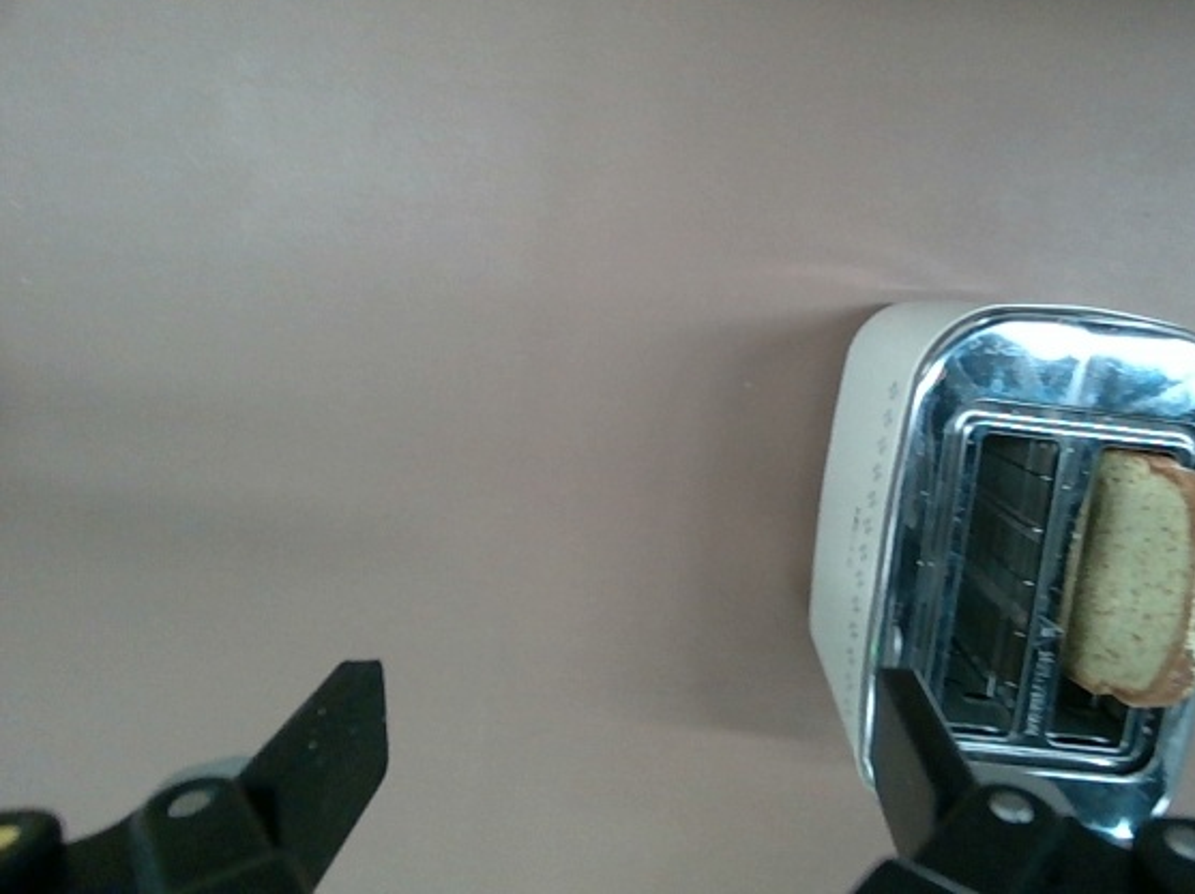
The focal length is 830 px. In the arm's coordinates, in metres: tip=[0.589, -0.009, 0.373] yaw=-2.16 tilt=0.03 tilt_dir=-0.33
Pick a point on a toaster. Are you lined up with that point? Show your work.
Toaster: at (979, 416)
Spot straight below the gripper: (675, 426)
Error right in the image ≈ 0.135 m
Error up in the image ≈ 0.027 m
Image right, in the arm's axes = (cos(yaw), sin(yaw)) = (cos(-2.16), sin(-2.16)) = (-0.556, -0.831)
Image up, in the arm's axes = (-sin(yaw), cos(yaw)) = (0.831, -0.556)
Move = error right × image right + error up × image up = 0.135 × (-0.556, -0.831) + 0.027 × (0.831, -0.556) = (-0.053, -0.127) m
Target = tip + move = (0.589, -0.009) + (-0.053, -0.127) = (0.536, -0.136) m
Distance to move = √((-0.053)² + (-0.127)²) = 0.138 m
Lined up (within 0.02 m)? 0.138 ≥ 0.02, so no
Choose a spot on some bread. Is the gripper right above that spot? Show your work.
Bread: at (1151, 562)
Spot straight below the gripper: (675, 426)
Error right in the image ≈ 0.200 m
Error up in the image ≈ -0.032 m
Image right, in the arm's axes = (cos(yaw), sin(yaw)) = (cos(-2.16), sin(-2.16)) = (-0.556, -0.831)
Image up, in the arm's axes = (-sin(yaw), cos(yaw)) = (0.831, -0.556)
Move = error right × image right + error up × image up = 0.200 × (-0.556, -0.831) + (-0.032) × (0.831, -0.556) = (-0.138, -0.148) m
Target = tip + move = (0.589, -0.009) + (-0.138, -0.148) = (0.451, -0.157) m
Distance to move = √((-0.138)² + (-0.148)²) = 0.202 m
Lined up (within 0.02 m)? 0.202 ≥ 0.02, so no
